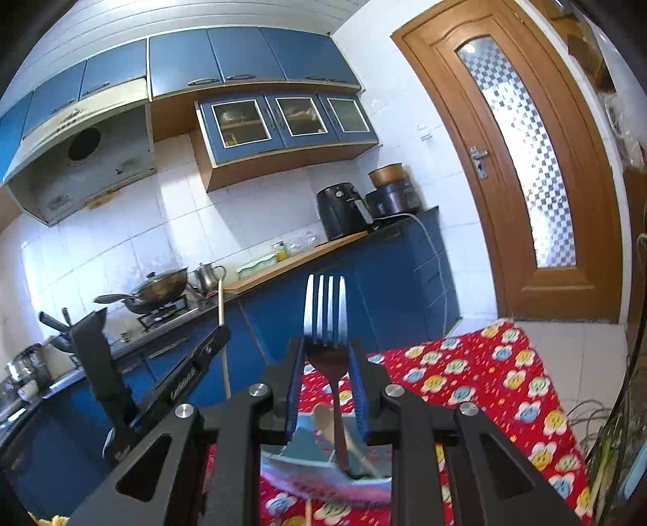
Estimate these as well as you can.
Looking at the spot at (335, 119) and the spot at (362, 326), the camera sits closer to the spot at (362, 326).
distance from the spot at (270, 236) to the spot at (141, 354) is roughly 945 millimetres
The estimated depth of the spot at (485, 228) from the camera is 1162 millimetres.
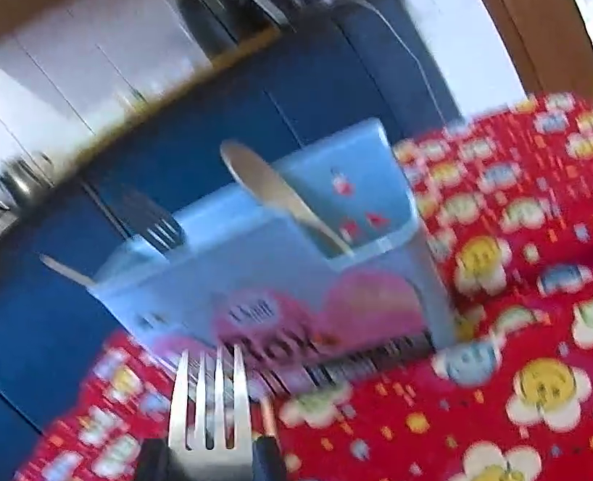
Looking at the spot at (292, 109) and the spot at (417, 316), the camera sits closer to the spot at (417, 316).
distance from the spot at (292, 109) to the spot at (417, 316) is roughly 915 millimetres
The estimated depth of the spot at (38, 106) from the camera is 1128 millimetres.
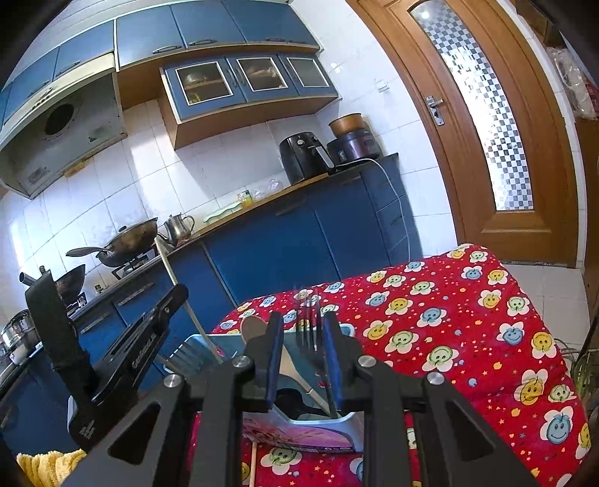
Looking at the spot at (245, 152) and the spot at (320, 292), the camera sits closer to the spot at (320, 292).
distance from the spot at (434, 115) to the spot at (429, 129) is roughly 91 millimetres
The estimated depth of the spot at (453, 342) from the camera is 197 millimetres.
